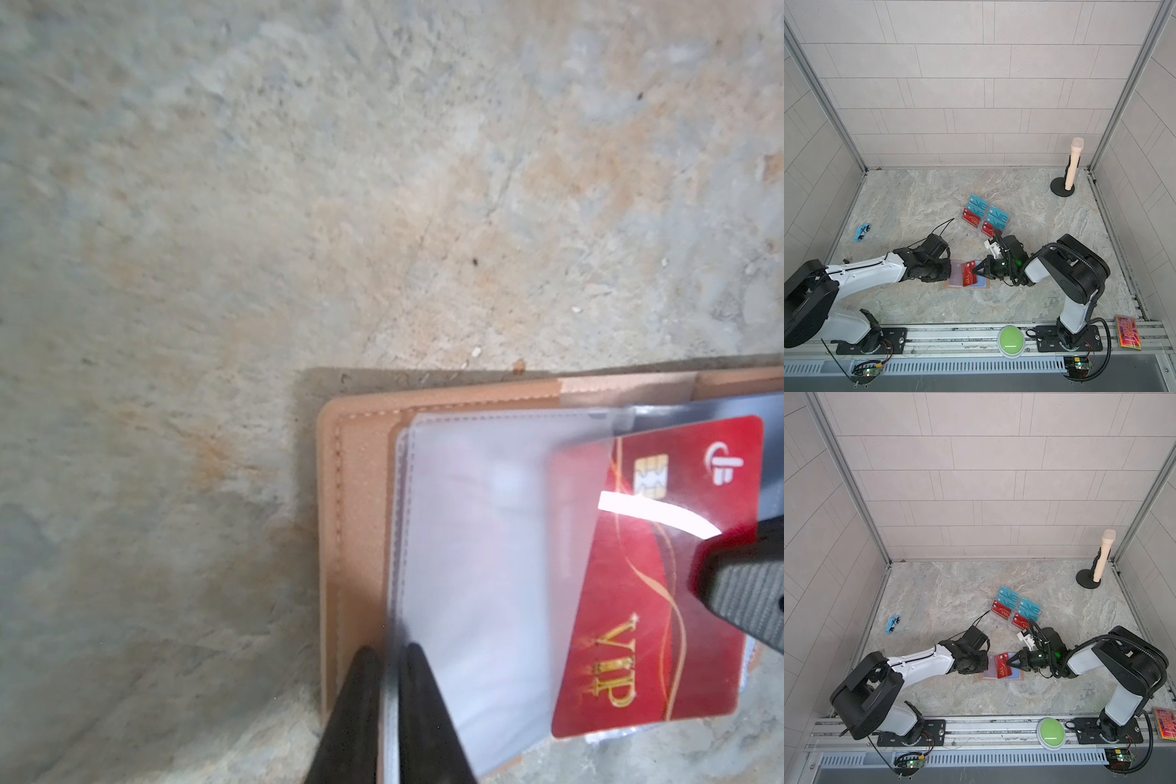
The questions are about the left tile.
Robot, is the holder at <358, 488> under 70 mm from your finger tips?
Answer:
Yes.
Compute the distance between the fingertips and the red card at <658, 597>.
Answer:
Approximately 76 mm.
